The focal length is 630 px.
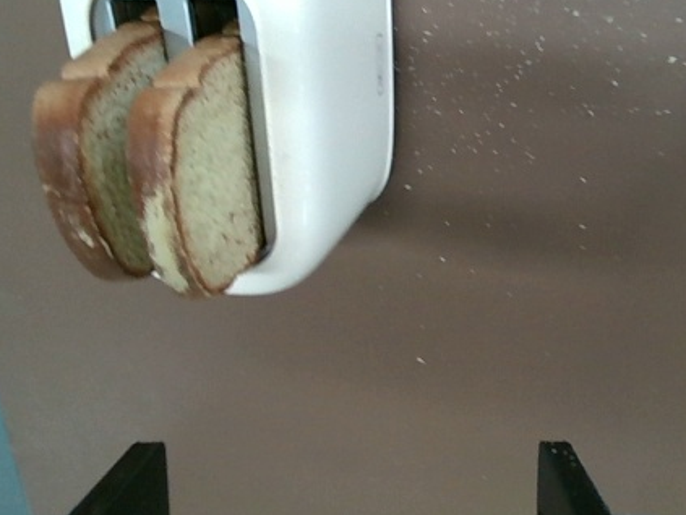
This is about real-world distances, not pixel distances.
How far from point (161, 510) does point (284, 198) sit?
0.18 m

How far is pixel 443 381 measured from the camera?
54.6 centimetres

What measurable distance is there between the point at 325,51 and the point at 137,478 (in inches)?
8.64

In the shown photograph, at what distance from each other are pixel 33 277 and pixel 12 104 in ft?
0.58

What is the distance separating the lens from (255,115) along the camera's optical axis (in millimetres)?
306

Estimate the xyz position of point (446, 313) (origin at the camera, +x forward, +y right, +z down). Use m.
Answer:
(0.513, 0.085, 0.045)

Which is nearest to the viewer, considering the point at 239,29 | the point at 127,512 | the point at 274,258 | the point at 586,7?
the point at 127,512

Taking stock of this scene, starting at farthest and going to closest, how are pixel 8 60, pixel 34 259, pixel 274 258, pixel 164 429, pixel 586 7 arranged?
pixel 164 429 > pixel 34 259 > pixel 8 60 > pixel 586 7 > pixel 274 258

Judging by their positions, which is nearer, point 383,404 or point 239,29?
point 239,29

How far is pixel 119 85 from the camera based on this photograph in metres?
0.28

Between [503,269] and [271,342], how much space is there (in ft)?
0.74

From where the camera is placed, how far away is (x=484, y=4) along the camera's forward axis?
39.5 cm

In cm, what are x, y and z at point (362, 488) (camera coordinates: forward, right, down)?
(63.7, 2.0, 22.8)

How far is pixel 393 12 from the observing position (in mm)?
415

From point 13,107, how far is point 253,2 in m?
0.37

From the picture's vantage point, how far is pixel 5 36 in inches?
20.55

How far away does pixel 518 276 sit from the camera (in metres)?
0.48

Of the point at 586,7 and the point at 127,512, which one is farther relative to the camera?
the point at 586,7

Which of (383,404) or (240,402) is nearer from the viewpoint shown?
(383,404)

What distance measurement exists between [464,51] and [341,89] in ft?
0.43

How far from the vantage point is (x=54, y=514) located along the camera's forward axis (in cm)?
82.3

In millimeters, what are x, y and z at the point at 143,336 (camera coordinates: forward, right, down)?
(632, -192, 75)

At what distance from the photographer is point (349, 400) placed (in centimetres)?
58.9
